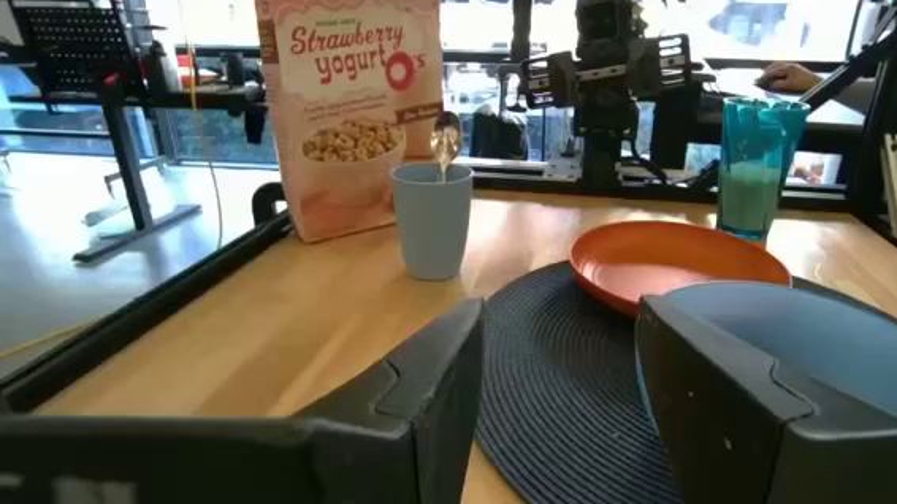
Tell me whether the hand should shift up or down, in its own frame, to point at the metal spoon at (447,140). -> down
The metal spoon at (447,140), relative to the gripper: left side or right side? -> left
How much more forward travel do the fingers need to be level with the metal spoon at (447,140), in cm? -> around 40.8 centimetres
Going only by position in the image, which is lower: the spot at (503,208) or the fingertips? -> the fingertips
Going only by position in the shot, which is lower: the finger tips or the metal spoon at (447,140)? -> the finger tips
